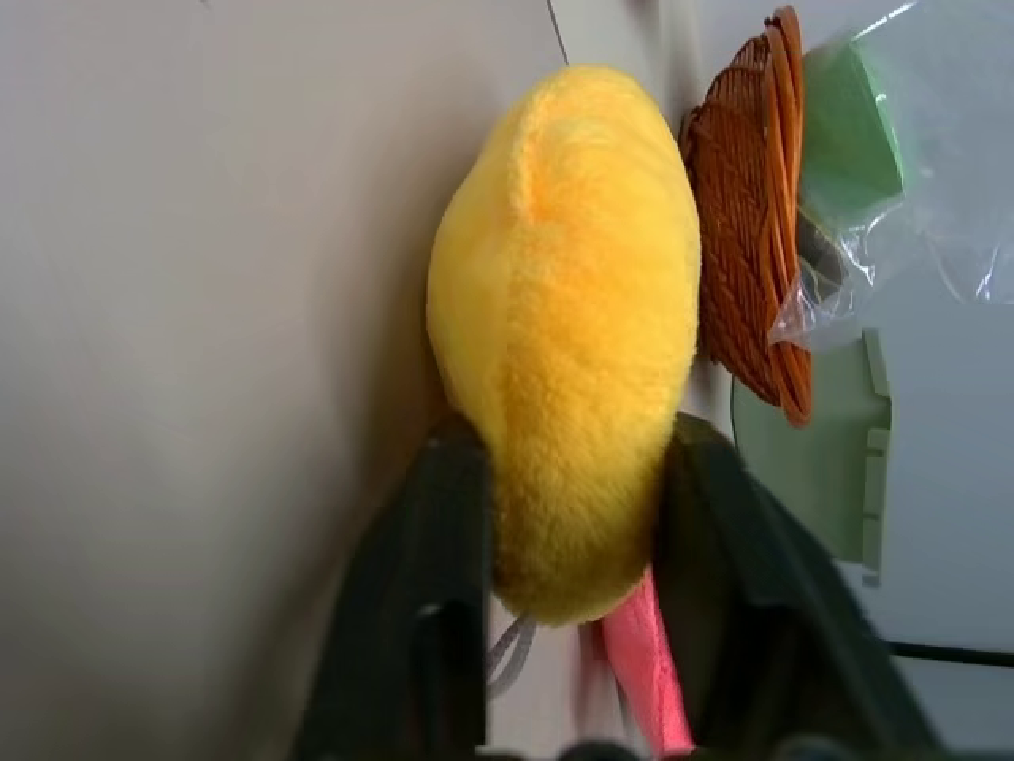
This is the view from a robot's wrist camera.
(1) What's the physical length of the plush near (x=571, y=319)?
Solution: 3.4 inches
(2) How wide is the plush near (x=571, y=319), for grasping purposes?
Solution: 1.6 inches
